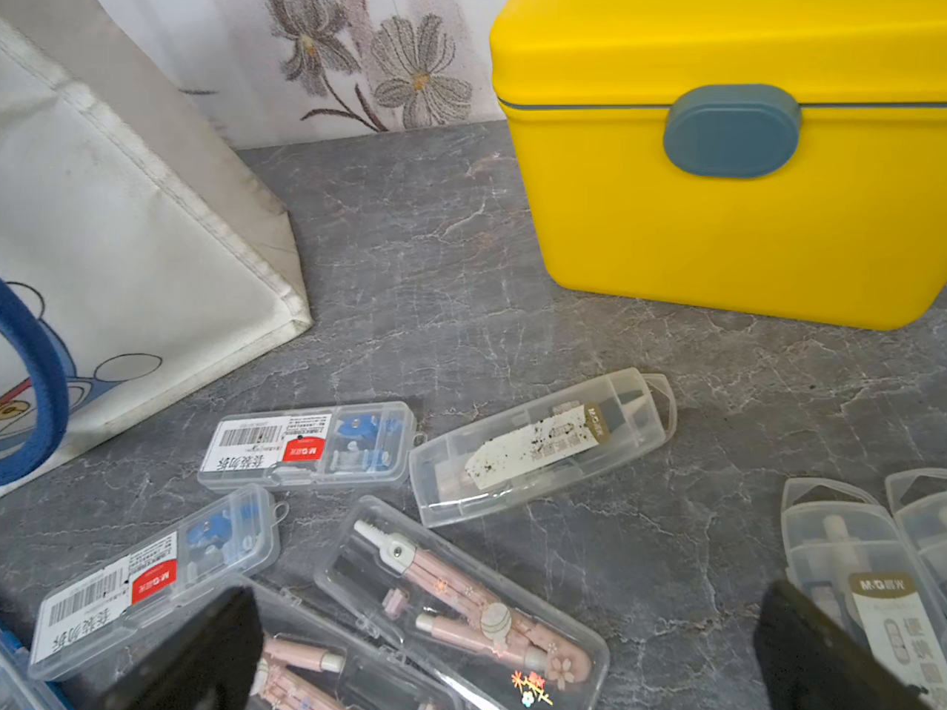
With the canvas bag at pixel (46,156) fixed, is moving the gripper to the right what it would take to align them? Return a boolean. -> False
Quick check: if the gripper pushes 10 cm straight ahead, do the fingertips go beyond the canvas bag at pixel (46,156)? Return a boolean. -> False
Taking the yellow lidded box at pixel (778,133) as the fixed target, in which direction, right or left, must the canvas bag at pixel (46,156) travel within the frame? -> Right
